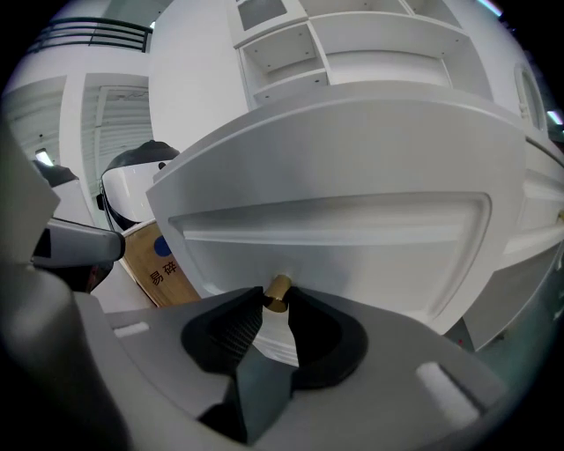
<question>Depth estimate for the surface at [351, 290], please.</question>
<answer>9 cm.</answer>
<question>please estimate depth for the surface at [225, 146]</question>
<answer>8 cm.</answer>
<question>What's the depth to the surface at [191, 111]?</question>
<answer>66 cm.</answer>
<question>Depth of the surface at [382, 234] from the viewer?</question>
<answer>7 cm.</answer>
